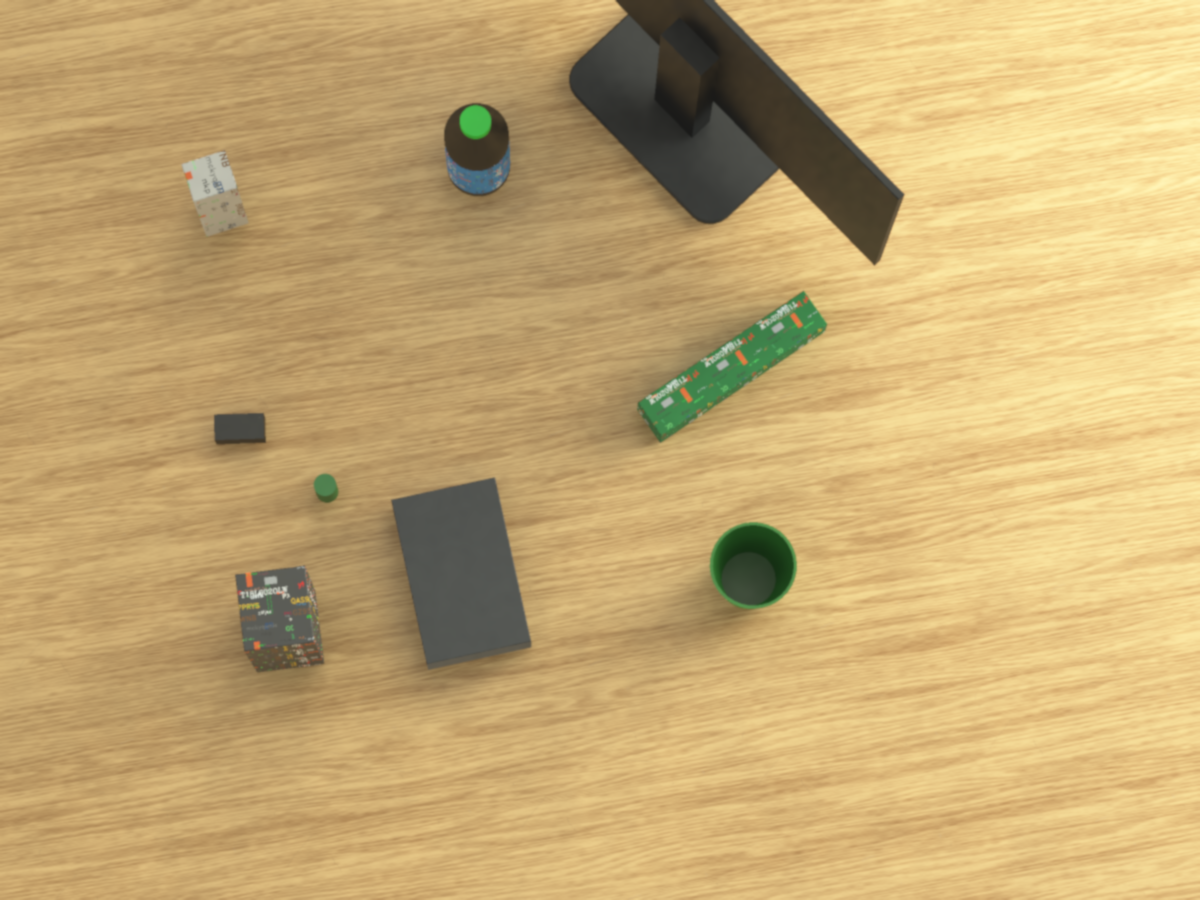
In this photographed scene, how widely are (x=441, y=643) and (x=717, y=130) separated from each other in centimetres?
59.3

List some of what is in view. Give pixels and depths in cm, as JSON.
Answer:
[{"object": "cup", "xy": [753, 565], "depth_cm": 455.7}]

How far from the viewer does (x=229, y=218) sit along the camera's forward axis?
14.956ft

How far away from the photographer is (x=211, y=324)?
459.2 cm

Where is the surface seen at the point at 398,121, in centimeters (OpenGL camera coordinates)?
(-20.3, 33.1, -462.6)

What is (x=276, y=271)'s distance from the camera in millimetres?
4601

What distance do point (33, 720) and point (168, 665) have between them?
0.469 feet

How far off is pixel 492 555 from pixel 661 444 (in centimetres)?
21.2

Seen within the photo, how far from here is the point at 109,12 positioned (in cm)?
464.0

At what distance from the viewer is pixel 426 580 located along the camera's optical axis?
4.501 m

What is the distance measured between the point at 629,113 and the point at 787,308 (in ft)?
0.855

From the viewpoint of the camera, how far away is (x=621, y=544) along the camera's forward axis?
4563mm

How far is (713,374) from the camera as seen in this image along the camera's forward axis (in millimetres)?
4543

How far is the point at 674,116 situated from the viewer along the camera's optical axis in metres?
4.604

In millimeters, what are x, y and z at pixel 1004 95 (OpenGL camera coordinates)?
(408, 358, -4637)
